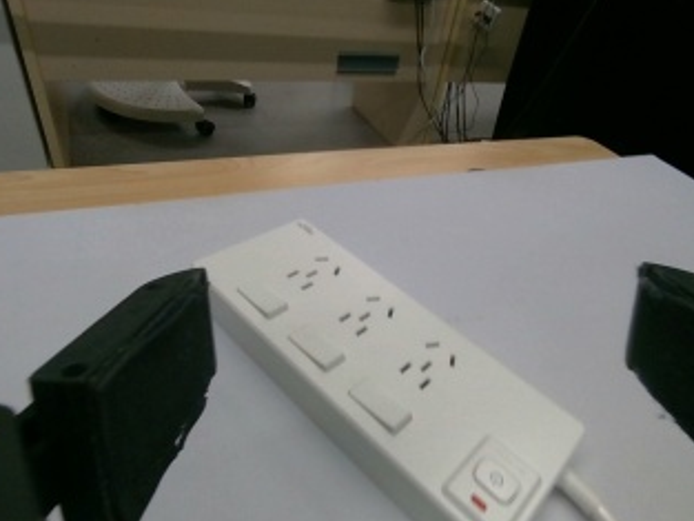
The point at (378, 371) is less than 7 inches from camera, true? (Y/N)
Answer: N
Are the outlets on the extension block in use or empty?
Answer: All of the outlets are empty, with nothing plugged in.
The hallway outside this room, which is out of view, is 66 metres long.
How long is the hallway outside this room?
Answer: 66 metres
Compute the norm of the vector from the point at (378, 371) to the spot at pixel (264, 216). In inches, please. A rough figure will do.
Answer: 7
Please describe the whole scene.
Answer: A white power strip with switches and outlets lies on a pale surface, between two dark gripper fingers at the sides of the view. Behind it are a light wood edge, another piece of pale furniture with hanging cables, and part of a wheeled base on a grey floor.
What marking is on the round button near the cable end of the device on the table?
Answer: A small power symbol
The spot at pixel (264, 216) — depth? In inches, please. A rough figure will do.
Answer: 15
